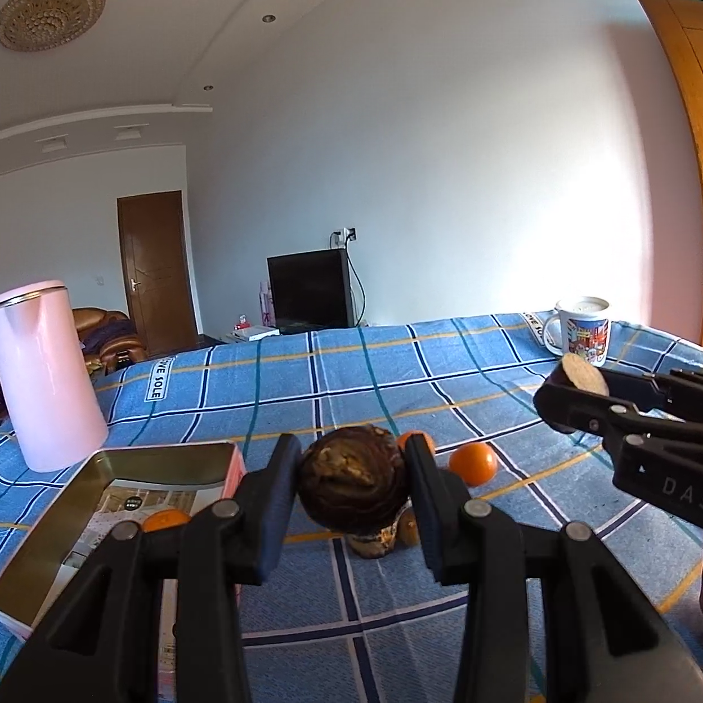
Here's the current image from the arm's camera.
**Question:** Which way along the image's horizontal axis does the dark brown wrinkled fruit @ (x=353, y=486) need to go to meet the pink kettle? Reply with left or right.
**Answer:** left

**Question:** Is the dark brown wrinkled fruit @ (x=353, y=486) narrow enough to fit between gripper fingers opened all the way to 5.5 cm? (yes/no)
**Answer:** yes

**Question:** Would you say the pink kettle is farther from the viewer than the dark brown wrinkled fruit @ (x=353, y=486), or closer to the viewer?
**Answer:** farther

